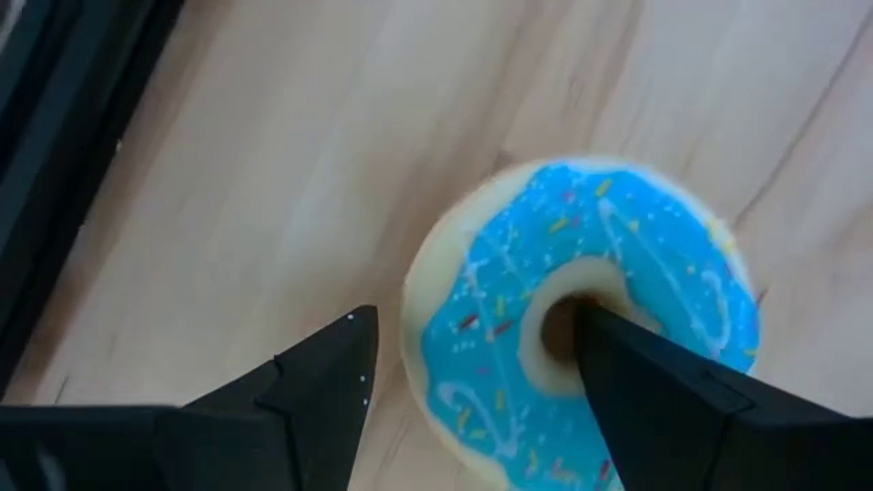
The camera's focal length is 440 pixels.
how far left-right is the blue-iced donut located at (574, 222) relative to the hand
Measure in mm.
right by 18 millimeters
